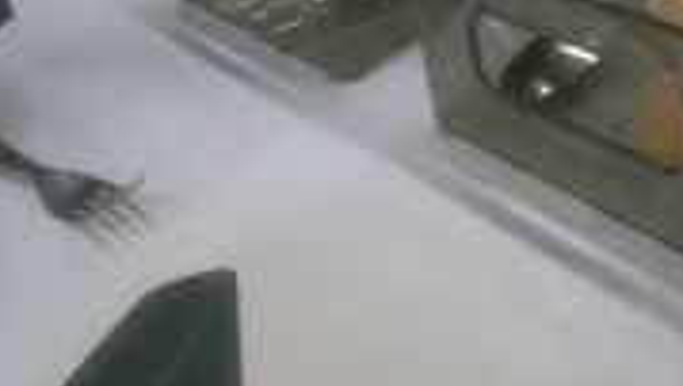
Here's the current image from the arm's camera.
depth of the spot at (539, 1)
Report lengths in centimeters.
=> 23.3 cm
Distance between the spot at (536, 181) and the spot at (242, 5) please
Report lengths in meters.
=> 0.177 m
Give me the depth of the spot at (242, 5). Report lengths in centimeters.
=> 39.7 cm
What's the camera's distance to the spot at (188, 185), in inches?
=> 13.0 in
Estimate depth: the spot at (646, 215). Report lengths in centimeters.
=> 24.6 cm
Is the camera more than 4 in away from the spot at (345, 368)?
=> yes
